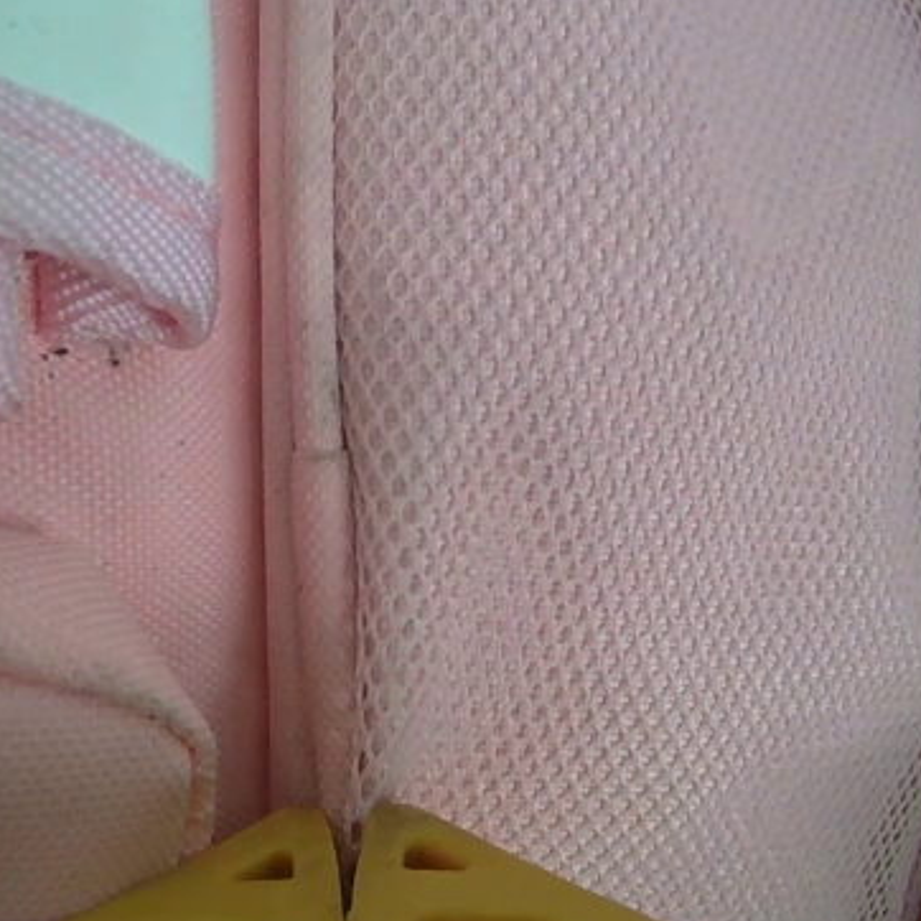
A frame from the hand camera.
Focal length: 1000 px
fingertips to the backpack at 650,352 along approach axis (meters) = 0.032
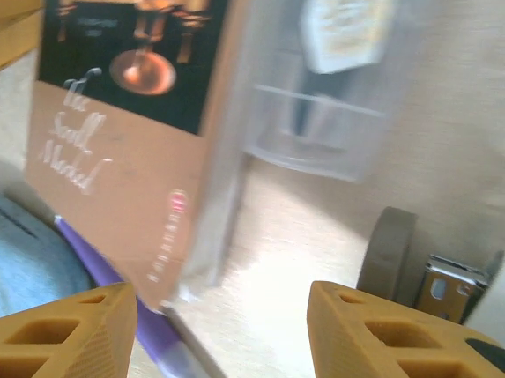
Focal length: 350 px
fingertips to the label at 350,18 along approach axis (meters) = 0.029
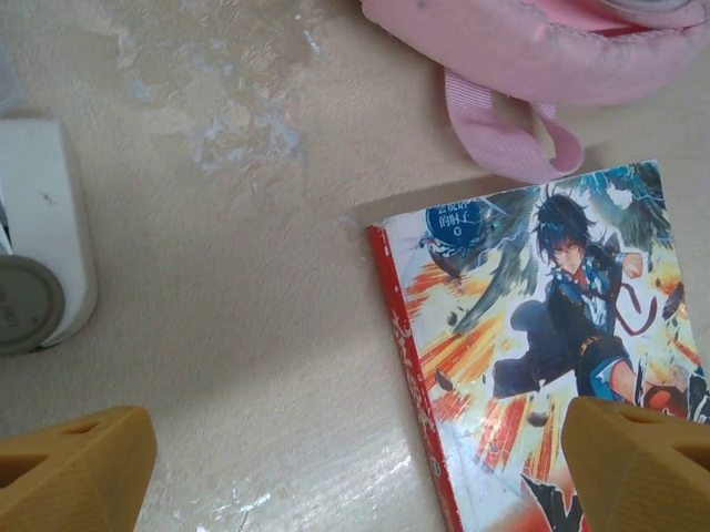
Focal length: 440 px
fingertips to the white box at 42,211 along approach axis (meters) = 0.042
